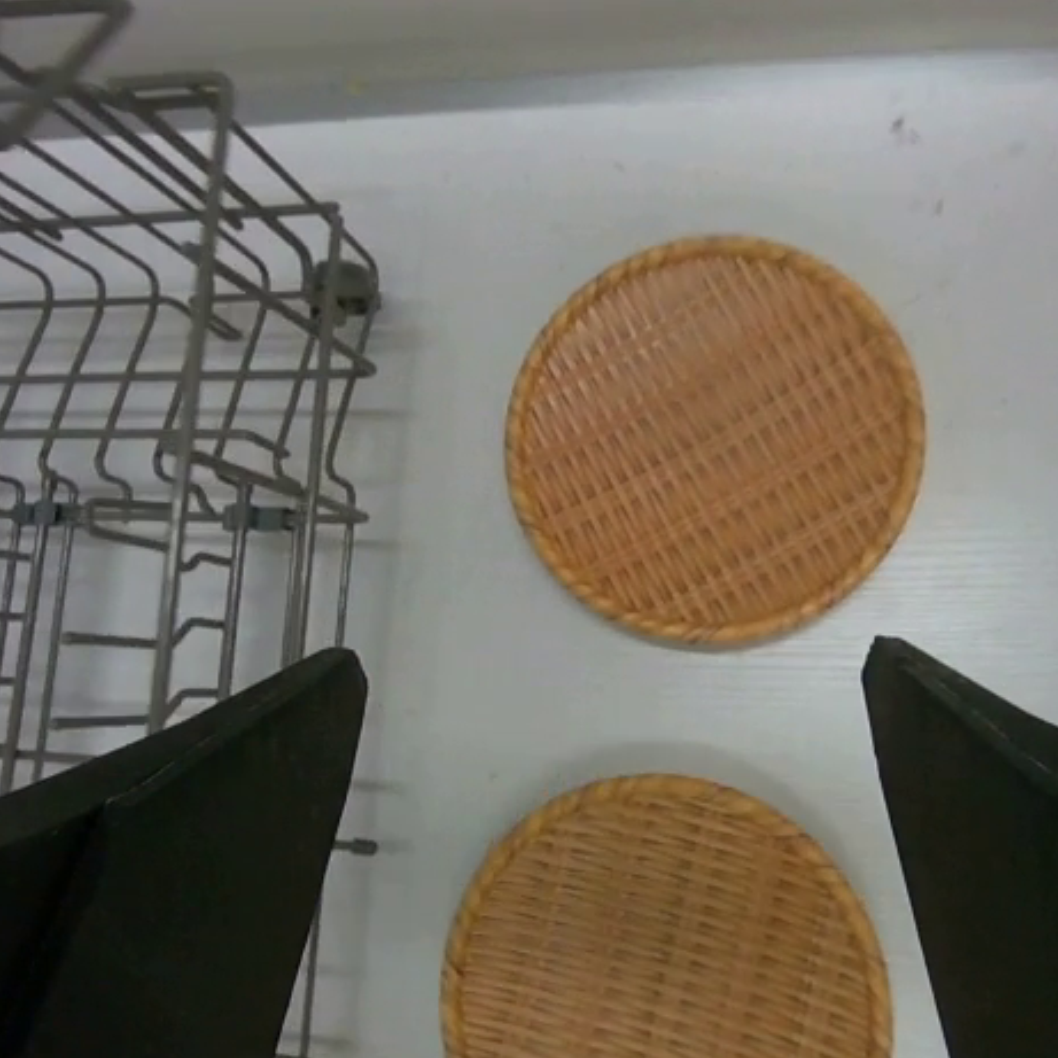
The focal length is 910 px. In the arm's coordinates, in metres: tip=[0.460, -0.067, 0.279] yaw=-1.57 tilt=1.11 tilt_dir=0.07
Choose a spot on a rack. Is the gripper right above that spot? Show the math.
Rack: pixel (138, 310)
Going straight down, the gripper lands at: (712, 723)
Offset right in the picture ≈ -0.284 m
Offset up in the picture ≈ 0.206 m
Picture right, in the arm's axes = (cos(yaw), sin(yaw)) = (cos(-1.57), sin(-1.57)) = (0.001, -1.000)
Picture up, in the arm's axes = (-sin(yaw), cos(yaw)) = (1.000, 0.001)
Move = offset right * picture right + offset up * picture up = -0.284 * (0.001, -1.000) + 0.206 * (1.000, 0.001) = (0.206, 0.284) m
New position = tip + move = (0.460, -0.067) + (0.206, 0.284) = (0.666, 0.217) m
Distance to move = sqrt(0.206^2 + 0.284^2) = 0.351 m
Lined up (within 0.02 m)? 0.351 >= 0.02, so no
